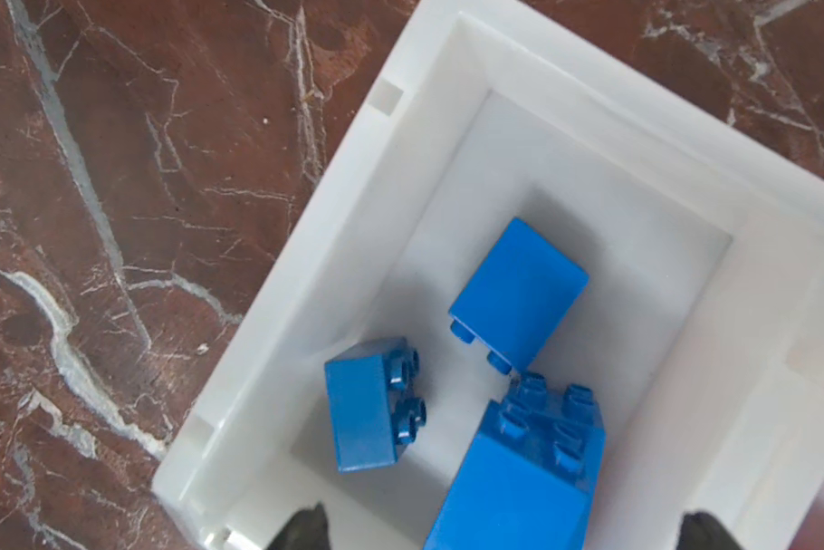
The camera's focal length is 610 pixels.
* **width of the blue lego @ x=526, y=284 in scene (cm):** 3.2
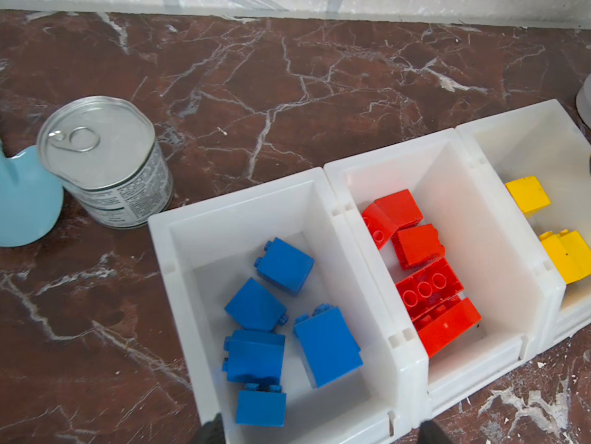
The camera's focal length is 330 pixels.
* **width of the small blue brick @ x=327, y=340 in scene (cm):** 3.2
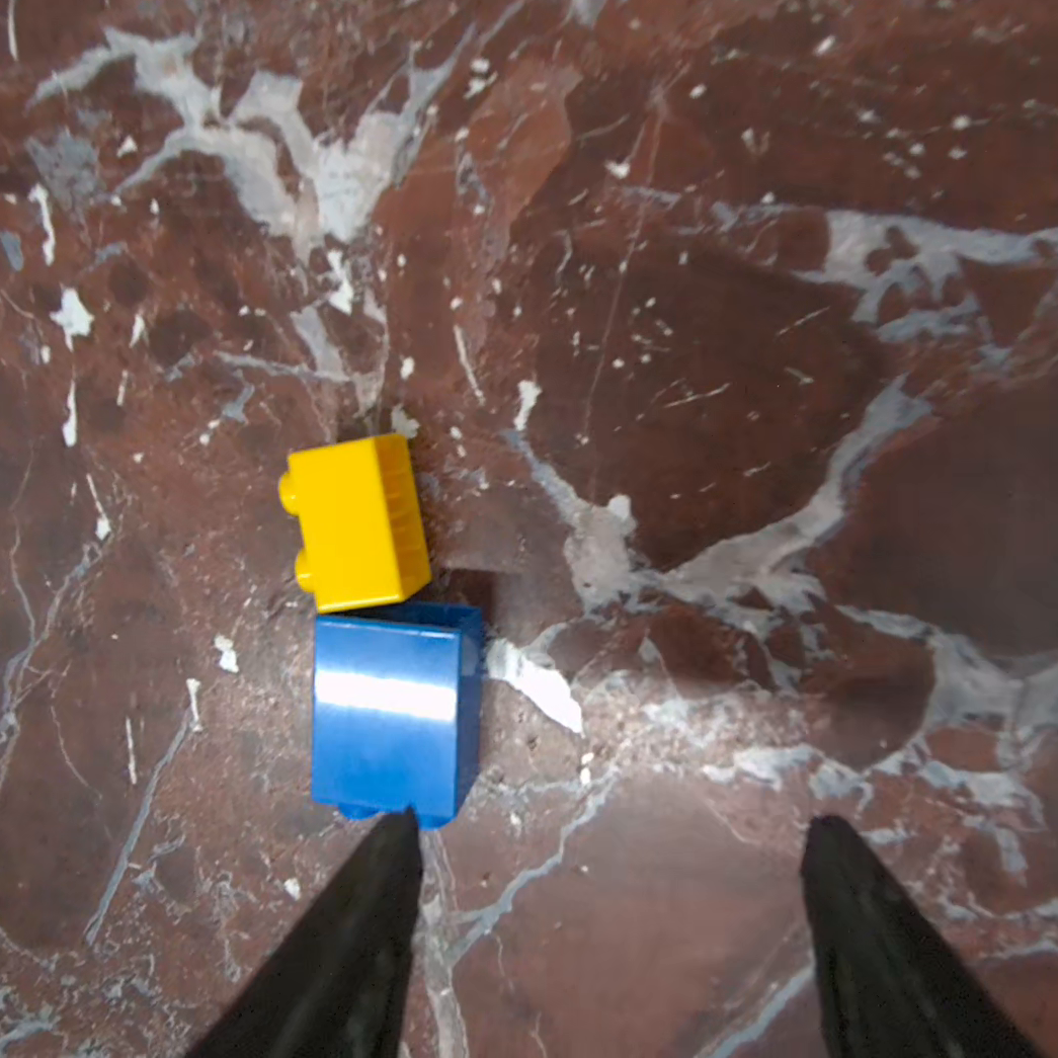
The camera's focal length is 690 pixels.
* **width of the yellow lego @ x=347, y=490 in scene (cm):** 2.3
